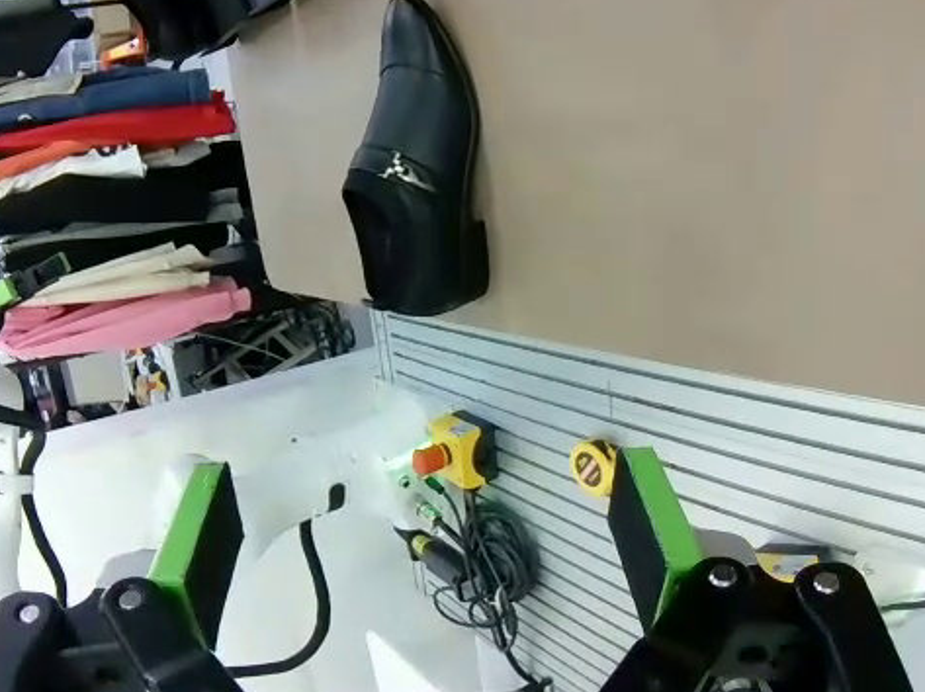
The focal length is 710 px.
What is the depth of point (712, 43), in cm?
36.6
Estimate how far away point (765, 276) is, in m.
0.372
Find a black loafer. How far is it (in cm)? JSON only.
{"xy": [409, 176], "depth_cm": 55.1}
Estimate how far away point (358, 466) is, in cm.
95.3
